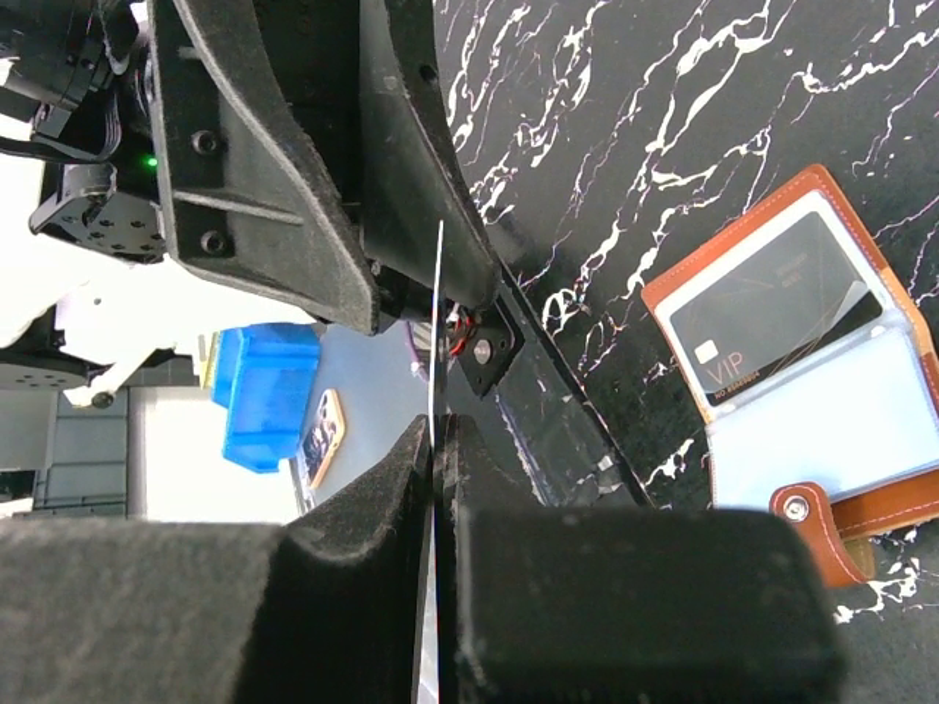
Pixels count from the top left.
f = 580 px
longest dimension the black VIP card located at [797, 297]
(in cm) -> Estimated 8.3cm.
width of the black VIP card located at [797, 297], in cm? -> 5.2cm or so.
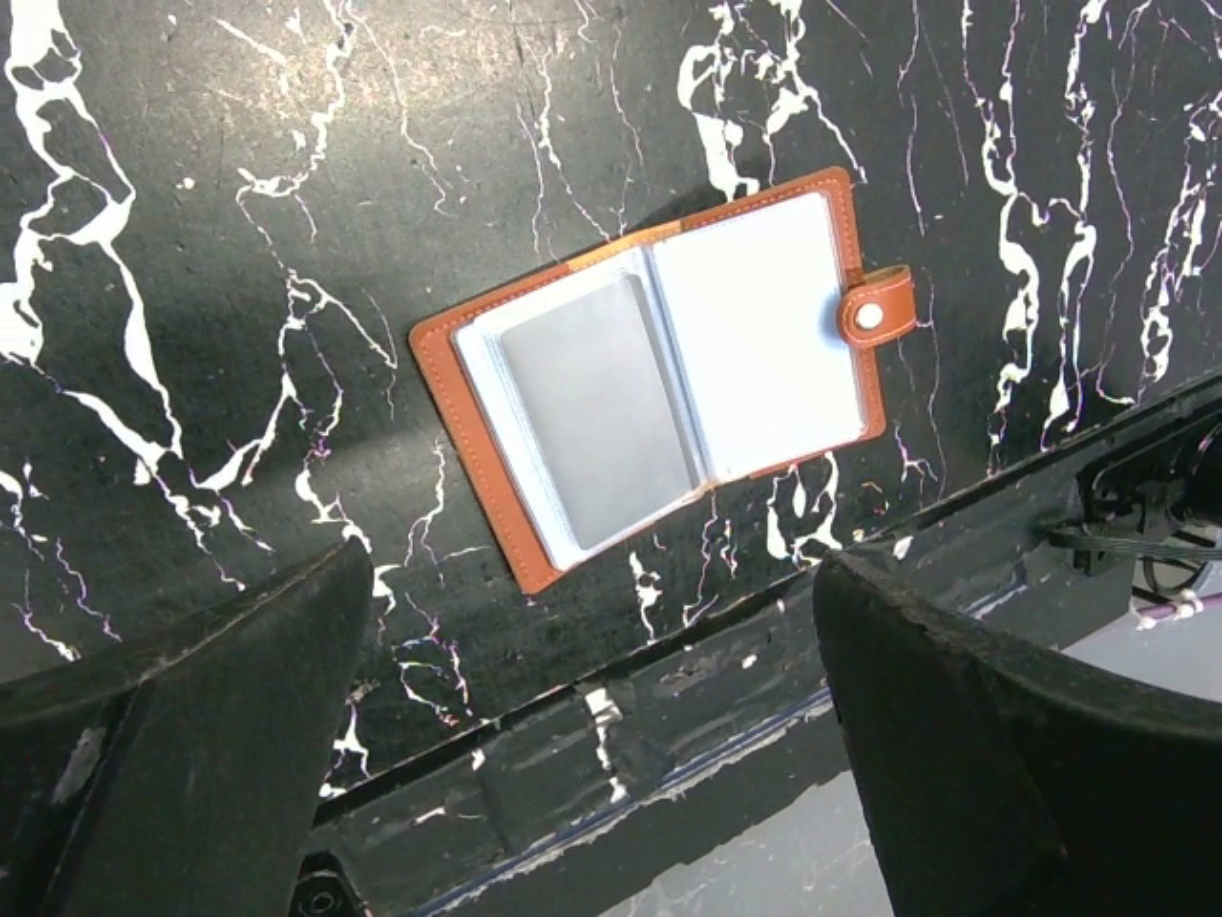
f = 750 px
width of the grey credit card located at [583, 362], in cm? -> 5.1cm or so.
